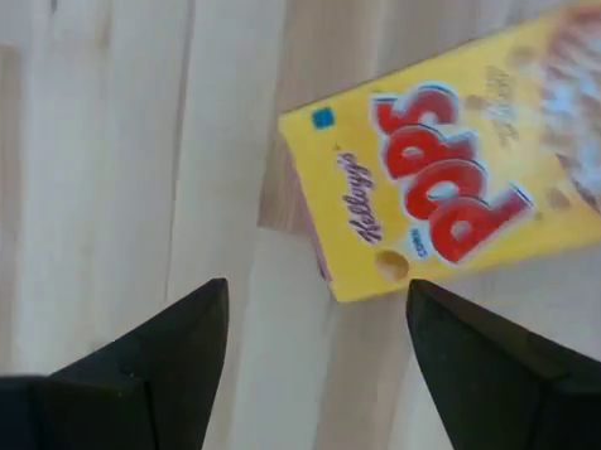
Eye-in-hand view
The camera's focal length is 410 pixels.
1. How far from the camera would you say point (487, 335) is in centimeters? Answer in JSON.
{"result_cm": 7.5}
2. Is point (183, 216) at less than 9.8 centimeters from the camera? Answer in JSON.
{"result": false}
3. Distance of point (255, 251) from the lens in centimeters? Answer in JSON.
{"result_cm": 19.4}
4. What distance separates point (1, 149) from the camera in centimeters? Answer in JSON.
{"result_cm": 21.4}
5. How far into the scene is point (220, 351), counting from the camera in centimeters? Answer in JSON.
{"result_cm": 9.6}
